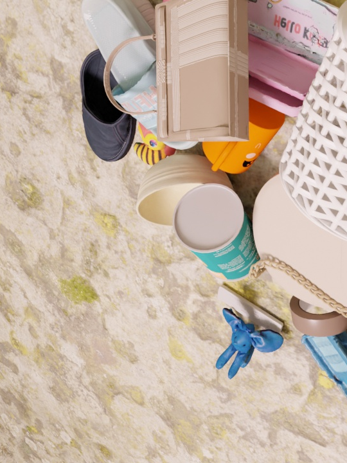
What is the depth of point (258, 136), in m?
0.745
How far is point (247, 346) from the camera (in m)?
0.990
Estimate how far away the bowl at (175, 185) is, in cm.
89.0
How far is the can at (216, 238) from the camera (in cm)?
85.6
